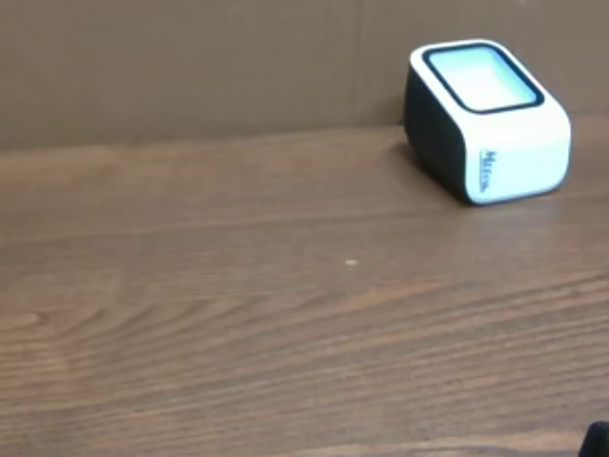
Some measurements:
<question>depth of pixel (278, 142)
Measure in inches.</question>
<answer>Approximately 23.9 inches.</answer>
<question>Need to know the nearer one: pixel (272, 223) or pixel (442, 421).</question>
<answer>Pixel (442, 421), by the look of it.</answer>
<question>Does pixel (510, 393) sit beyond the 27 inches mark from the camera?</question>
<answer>nope</answer>
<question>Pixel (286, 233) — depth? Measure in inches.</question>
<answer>Pixel (286, 233) sits about 18.6 inches away.</answer>
